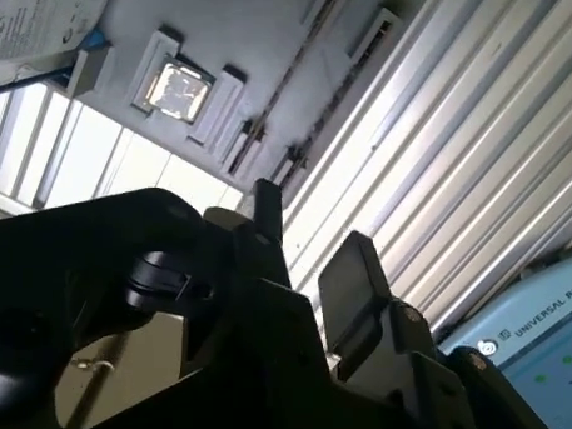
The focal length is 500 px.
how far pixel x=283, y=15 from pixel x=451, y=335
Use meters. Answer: 0.278 m
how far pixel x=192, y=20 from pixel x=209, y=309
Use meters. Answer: 0.268 m
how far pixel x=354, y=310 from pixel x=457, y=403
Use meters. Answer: 0.046 m
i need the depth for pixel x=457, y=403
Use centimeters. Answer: 8.3 cm
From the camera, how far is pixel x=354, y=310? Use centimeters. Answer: 12.7 cm
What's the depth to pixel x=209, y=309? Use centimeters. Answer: 10.4 cm
